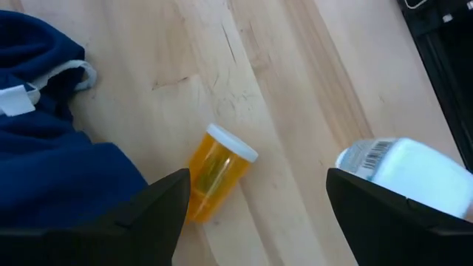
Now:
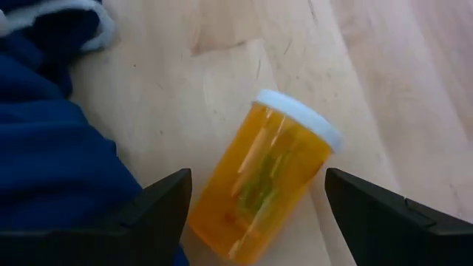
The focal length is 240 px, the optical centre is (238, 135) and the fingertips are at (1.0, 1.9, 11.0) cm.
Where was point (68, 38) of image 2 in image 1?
[66, 85]
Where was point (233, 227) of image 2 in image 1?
[194, 200]
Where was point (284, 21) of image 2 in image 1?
[213, 61]
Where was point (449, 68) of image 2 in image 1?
[320, 87]
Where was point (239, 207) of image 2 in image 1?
[197, 190]
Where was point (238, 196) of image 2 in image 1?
[196, 182]
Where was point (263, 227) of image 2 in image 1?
[212, 201]
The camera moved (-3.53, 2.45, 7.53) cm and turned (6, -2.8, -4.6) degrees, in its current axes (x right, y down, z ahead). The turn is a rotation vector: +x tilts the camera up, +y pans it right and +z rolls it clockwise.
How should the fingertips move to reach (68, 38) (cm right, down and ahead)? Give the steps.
Same point in image 1: (66, 85)
Lens distortion: small
With the camera's turn undone = (66, 85) rotated by (-6, 2.8, 4.6) degrees = (89, 99)
Shift in y = 99 − 38 = 61 px
Pixels from centre = 99 − 135 = -36 px
Depth = (focal length × move down − pixels from centre × move ahead) ÷ shift = (240 × 2.45 − (-36) × 7.53) ÷ 61 = (588 − (-271.08)) ÷ 61 = 859.08 ÷ 61 = 14.1 cm
Right of the camera = (x − centre x) × depth ÷ focal length = (68 − 238) × 14.1 ÷ 240 = -10.0 cm
Down from the camera = (y − centre y) × depth ÷ focal length = (38 − 135) × 14.1 ÷ 240 = -5.7 cm
Offset = (right, down, depth) − fingertips = (-10.0, -5.7, 14.1) − (1.0, 1.9, 11.0) = (-11.0, -7.6, 3.1) cm
Between the fingers? no
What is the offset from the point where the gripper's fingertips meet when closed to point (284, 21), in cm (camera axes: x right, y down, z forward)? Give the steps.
Same point in image 1: (213, 61)
Lens distortion: small
With the camera's turn undone = (213, 61) rotated by (-6, 2.8, 4.6) degrees = (230, 87)
Shift in y = 87 − 21 = 66 px
Pixels from centre = 87 − 135 = -48 px
Depth = (focal length × move down − pixels from centre × move ahead) ÷ shift = (240 × 2.45 − (-48) × 7.53) ÷ 66 = (588 − (-361.44)) ÷ 66 = 949.44 ÷ 66 = 14.4 cm
Right of the camera = (x − centre x) × depth ÷ focal length = (284 − 238) × 14.4 ÷ 240 = 2.8 cm
Down from the camera = (y − centre y) × depth ÷ focal length = (21 − 135) × 14.4 ÷ 240 = -6.8 cm
Offset = (right, down, depth) − fingertips = (2.8, -6.8, 14.4) − (1.0, 1.9, 11.0) = (1.8, -8.7, 3.4) cm
Between the fingers? no
